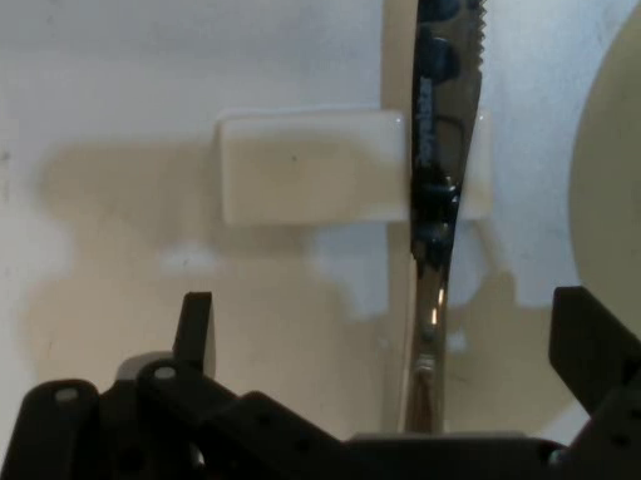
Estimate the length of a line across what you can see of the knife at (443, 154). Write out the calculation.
True span ≈ 1.5 cm
Edge pixels: (411, 153), (467, 156)
Span in pixels = √((467 − 411)² + (156 − 153)²) = 56 px
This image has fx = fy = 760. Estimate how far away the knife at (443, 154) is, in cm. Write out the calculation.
Distance = focal length × true span / span in pixels = 760 × 1.5 / 56 = 20.4 cm
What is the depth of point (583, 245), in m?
0.22
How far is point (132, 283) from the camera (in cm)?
23.7
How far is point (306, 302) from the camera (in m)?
0.23
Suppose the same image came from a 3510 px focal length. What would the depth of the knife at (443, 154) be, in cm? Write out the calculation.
Distance = focal length × true span / span in pixels = 3510 × 1.5 / 56 = 94.0 cm
